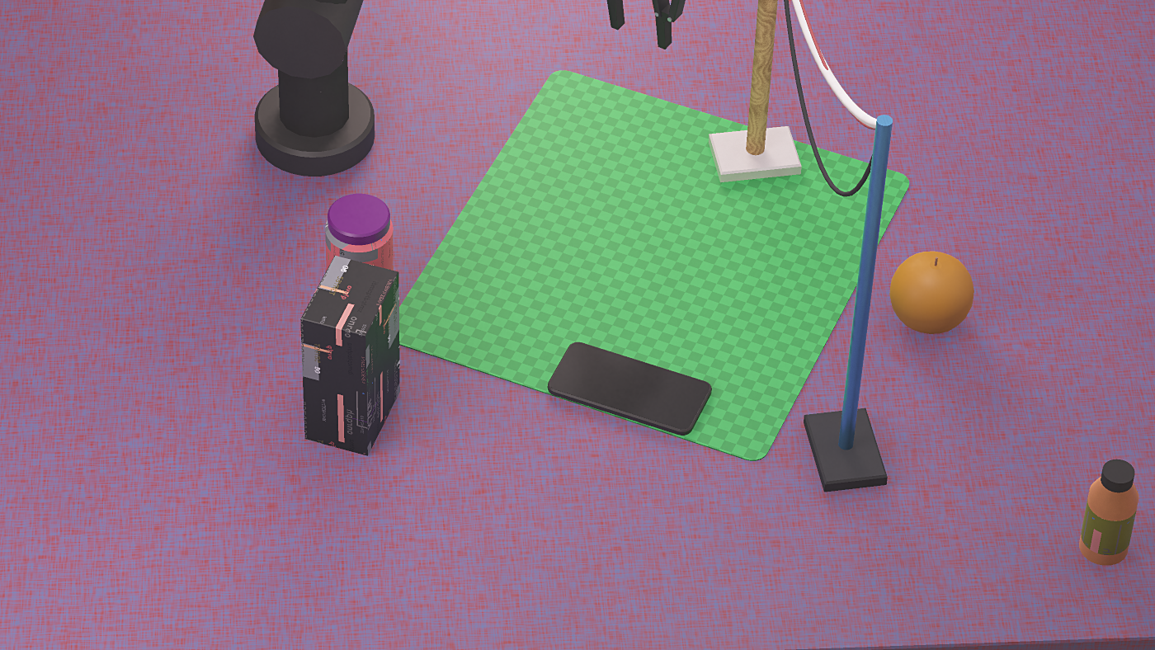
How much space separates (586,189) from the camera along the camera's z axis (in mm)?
3814

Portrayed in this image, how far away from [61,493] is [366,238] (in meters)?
0.378

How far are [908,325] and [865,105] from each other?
34.5 cm

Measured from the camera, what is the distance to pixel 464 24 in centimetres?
398.9

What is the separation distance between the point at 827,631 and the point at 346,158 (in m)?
0.762

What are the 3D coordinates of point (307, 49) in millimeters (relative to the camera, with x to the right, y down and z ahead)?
(-270, -276, 3700)

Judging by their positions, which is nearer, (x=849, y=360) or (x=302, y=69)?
(x=849, y=360)

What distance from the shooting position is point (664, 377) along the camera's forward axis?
11.879ft

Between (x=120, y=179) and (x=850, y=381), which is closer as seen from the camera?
(x=850, y=381)

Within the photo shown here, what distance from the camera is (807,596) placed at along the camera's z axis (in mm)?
3445

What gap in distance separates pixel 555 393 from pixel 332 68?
0.409m

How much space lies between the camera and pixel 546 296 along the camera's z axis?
3.705 metres

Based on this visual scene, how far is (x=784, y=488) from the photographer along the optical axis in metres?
3.537

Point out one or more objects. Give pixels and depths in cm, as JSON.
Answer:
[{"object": "box", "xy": [351, 355], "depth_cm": 345.6}]

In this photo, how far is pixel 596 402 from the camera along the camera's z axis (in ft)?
11.796

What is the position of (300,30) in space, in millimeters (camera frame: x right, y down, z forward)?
(-276, -293, 3684)

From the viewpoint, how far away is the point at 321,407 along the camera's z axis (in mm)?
3522
